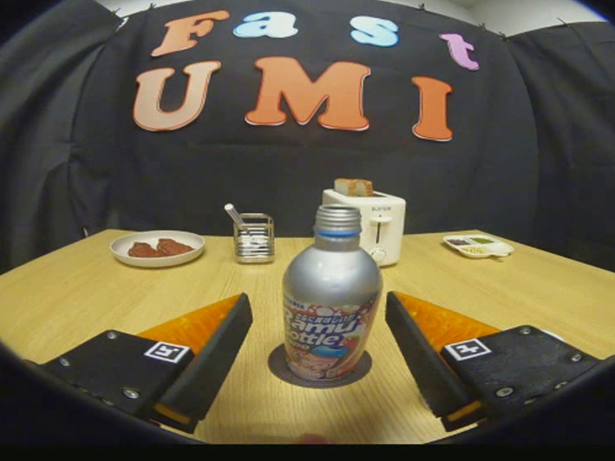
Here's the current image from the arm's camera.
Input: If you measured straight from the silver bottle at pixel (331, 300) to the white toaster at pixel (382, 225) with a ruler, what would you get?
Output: 312 mm
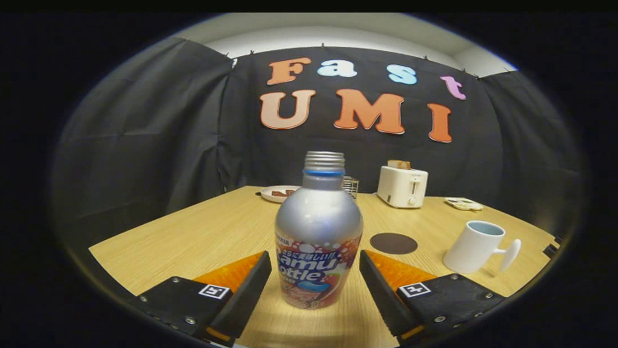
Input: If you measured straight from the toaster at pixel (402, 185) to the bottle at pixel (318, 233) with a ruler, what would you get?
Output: 509 mm
